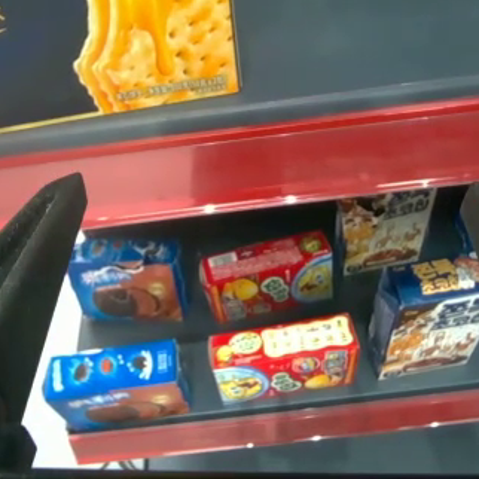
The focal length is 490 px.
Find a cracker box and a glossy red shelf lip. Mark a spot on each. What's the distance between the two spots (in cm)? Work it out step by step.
Cracker box: at (272, 360), depth ≈ 46.3 cm
Glossy red shelf lip: at (454, 142), depth ≈ 23.1 cm
Difference in the image plane ≈ 18.3 cm
Depth difference = 46.3 - 23.1 = 23.2 cm
Straight-line distance = sqrt(difference in the image plane^2 + depth difference^2) = sqrt(18.3^2 + 23.2^2) = 29.5 cm
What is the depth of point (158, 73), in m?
0.223
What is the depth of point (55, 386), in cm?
45.8
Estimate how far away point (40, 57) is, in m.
0.210
